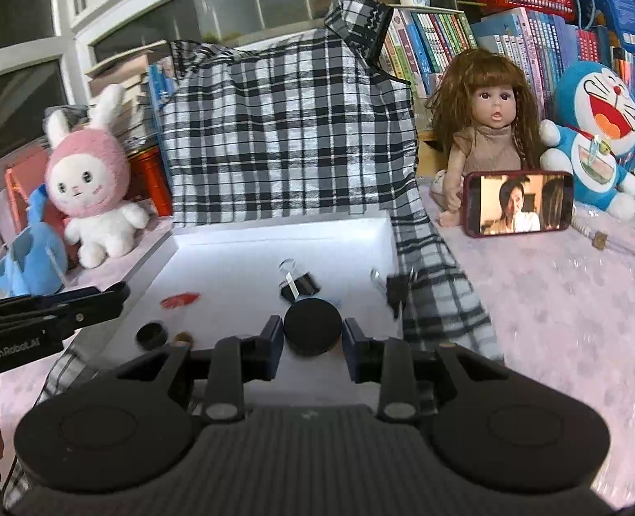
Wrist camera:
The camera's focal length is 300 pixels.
checked cloth position in the image: <438, 276>
the black disc seen at <311, 331> distance to camera: 14.6cm
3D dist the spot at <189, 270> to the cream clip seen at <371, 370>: Can't see any cream clip
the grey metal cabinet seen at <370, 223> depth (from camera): Not found
the binder clip seen at <298, 284> z-depth: 29.2cm
